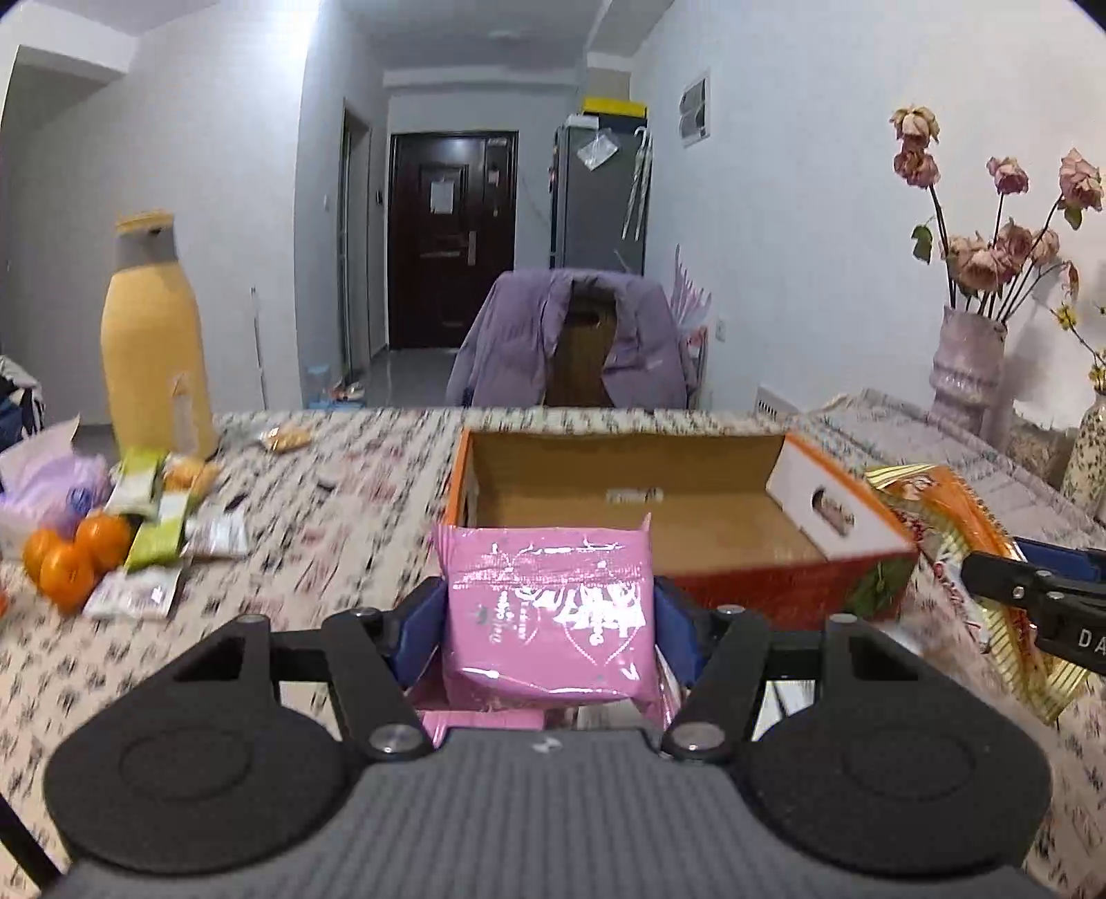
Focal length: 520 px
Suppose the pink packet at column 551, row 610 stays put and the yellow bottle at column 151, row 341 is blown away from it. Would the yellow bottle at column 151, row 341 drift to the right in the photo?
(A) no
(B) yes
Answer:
A
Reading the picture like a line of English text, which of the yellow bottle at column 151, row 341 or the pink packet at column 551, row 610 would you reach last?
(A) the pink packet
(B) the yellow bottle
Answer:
A
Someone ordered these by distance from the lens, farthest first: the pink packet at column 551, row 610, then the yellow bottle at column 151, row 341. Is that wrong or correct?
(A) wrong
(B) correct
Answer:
A
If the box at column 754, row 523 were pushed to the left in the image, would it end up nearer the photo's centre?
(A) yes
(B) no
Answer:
A
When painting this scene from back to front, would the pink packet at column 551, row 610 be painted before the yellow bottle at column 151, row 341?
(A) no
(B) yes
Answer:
A
